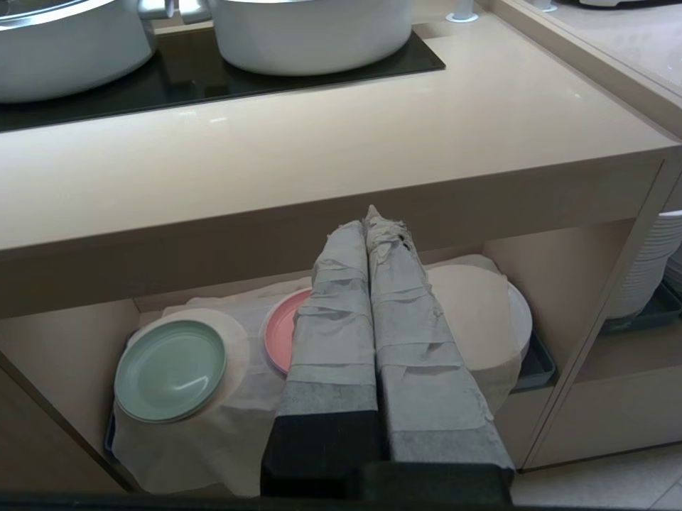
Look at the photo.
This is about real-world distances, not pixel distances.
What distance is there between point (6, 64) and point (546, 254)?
86.3 centimetres
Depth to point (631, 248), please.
59.3 centimetres
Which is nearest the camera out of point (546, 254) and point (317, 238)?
point (317, 238)
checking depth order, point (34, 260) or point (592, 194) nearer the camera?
point (34, 260)
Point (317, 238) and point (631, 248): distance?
42.0 centimetres
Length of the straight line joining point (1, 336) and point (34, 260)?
16.8 centimetres
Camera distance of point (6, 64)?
60.3 centimetres
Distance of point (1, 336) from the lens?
52.3 centimetres
